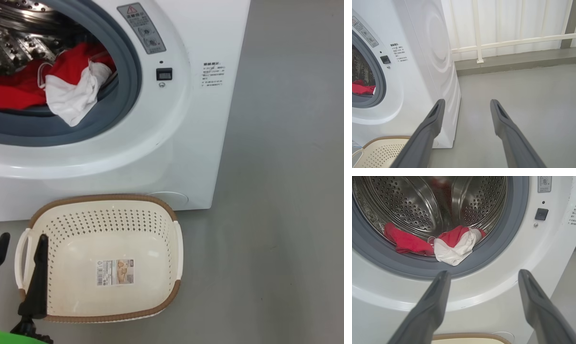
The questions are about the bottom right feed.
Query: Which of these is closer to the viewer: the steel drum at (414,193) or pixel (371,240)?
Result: pixel (371,240)
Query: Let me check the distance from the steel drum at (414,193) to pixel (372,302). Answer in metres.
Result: They're about 0.36 metres apart.
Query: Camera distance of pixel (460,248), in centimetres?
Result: Roughly 39 centimetres.
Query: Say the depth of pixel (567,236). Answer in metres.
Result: That's 0.32 metres.
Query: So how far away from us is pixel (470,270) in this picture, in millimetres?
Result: Around 364 millimetres.
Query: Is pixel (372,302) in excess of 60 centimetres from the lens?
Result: no
